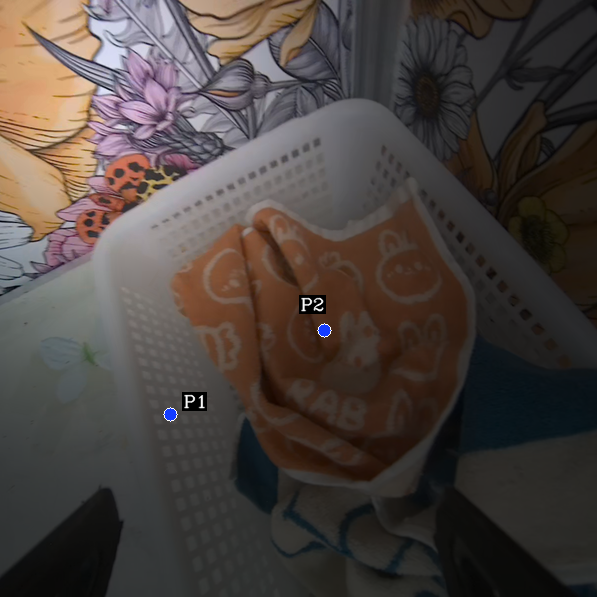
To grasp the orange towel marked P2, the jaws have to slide right.
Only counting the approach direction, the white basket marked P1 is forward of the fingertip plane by twelve centimetres.
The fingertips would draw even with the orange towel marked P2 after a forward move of seventeen centimetres.
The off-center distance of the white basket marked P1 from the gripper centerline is seven centimetres left.
